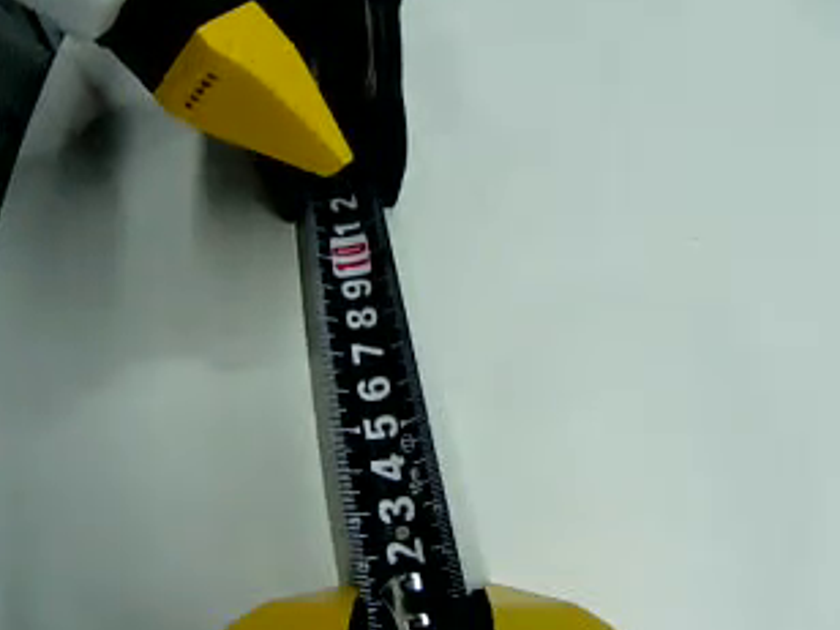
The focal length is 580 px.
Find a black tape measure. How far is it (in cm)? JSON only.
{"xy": [377, 454], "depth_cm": 12.9}
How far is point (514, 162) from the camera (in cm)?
18.8
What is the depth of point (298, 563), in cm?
13.1
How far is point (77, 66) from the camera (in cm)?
22.9
